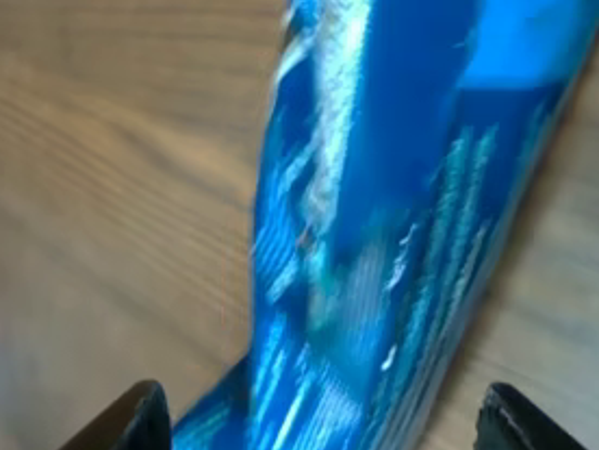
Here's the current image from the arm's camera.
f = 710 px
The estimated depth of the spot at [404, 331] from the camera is 11.4 cm.
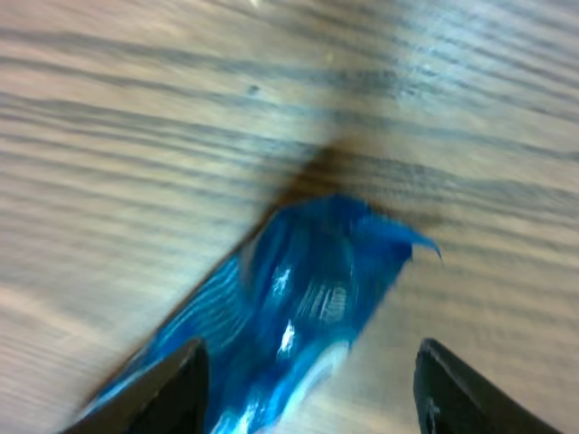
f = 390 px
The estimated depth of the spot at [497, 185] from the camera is 11.9 cm.
